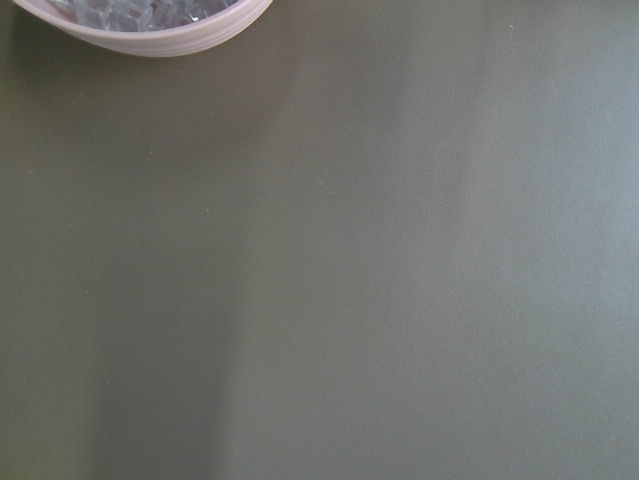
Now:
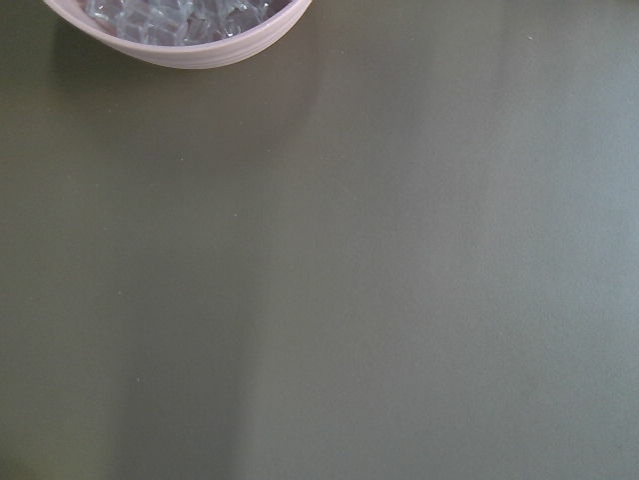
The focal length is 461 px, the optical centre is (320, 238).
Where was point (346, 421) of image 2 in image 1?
[324, 421]
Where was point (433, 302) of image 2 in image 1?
[412, 299]
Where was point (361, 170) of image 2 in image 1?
[338, 163]
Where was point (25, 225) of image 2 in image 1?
out of view
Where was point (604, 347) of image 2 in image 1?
[585, 342]
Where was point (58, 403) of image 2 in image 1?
[24, 408]
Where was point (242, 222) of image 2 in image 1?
[213, 218]
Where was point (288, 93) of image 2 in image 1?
[260, 83]
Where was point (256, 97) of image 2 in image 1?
[227, 87]
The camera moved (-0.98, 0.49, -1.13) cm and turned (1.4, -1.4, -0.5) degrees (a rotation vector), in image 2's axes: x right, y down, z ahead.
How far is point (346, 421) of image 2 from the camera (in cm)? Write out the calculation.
Same point in image 1: (324, 421)
Lens distortion: small
Without the rotation = (324, 421) rotated by (-1.4, 1.4, 0.5) degrees = (334, 434)
Shift in y = 434 − 421 = 13 px
Pixels from centre = 434 − 238 = 196 px
Depth = (focal length × move down − pixels from centre × move ahead) ÷ shift = (461 × 0.49 − 196 × (-1.13)) ÷ 13 = (225.89 − (-221.48)) ÷ 13 = 447.37 ÷ 13 = 34.4 cm
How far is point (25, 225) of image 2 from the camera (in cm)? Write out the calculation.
Same point in image 1: out of view, so can't triangulate
Depth by eye ≈ 34.2 cm
